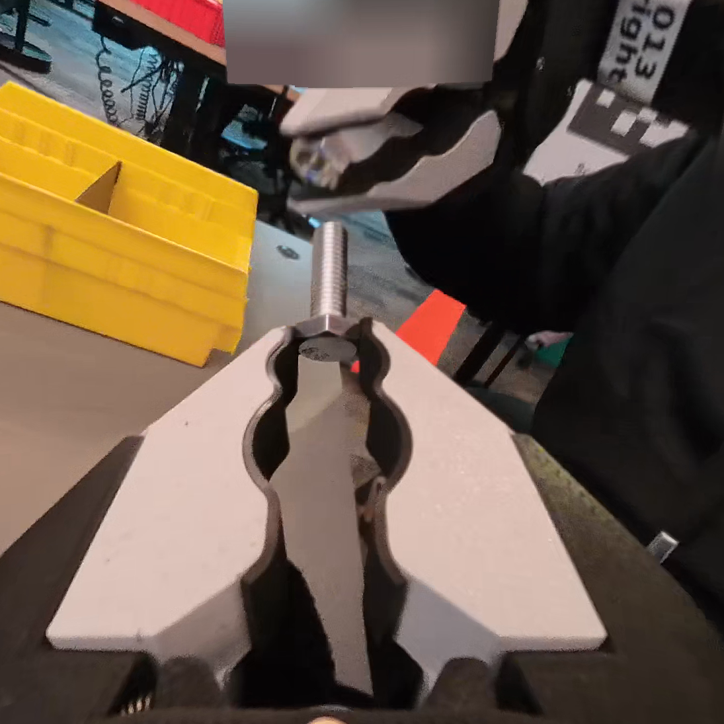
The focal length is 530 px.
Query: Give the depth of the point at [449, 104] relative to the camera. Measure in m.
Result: 0.206 meters.
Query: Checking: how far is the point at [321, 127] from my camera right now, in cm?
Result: About 14.8 centimeters.
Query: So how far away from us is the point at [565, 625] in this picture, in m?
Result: 0.064 meters.
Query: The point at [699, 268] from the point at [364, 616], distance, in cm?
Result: Estimated: 28.9 centimeters.
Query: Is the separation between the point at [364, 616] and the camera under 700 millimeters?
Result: Yes
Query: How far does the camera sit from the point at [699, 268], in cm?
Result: 32.8 centimeters from the camera.
